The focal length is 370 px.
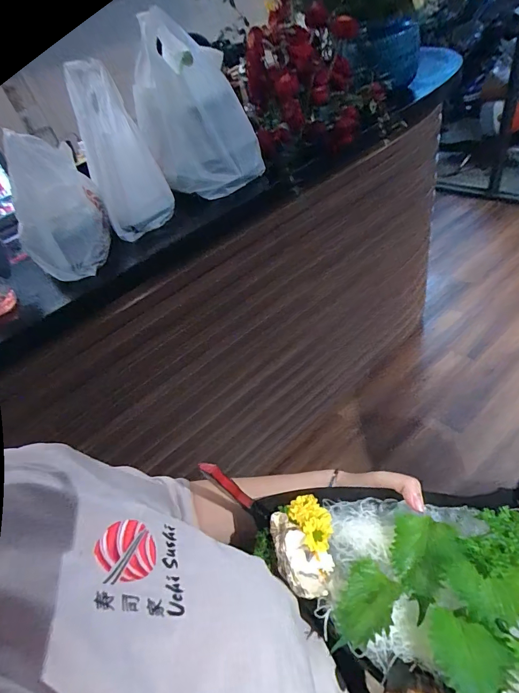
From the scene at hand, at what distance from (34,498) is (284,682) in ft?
0.60

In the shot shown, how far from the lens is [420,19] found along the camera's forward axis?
0.95 meters

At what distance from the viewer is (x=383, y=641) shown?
0.29 m

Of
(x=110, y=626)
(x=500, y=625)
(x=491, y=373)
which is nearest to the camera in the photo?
(x=110, y=626)

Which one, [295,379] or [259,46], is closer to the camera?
[259,46]

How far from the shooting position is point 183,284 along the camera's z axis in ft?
2.89

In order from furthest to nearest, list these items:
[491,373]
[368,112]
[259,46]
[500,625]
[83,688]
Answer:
[491,373] > [368,112] > [259,46] > [500,625] > [83,688]

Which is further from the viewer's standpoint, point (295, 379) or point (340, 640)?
point (295, 379)

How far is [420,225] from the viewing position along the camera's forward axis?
140.9 centimetres

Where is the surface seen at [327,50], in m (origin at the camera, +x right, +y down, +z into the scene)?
(0.165, -0.722, 0.897)

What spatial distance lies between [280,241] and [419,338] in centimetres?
116.5

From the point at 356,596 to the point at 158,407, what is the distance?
803 mm

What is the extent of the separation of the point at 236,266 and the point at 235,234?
0.09m

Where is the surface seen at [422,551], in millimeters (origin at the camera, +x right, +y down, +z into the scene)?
(150, 188, 338)

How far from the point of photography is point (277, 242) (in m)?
1.02

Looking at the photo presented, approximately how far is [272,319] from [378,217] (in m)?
0.53

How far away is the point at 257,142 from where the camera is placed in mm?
882

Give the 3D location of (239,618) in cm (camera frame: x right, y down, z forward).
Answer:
(-1.2, 16.7, 22.6)

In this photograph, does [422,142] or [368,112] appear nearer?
[368,112]

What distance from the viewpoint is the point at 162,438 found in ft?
3.49

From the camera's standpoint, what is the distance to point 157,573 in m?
0.23

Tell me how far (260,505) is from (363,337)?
4.237ft

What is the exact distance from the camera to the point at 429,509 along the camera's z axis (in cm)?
38.0
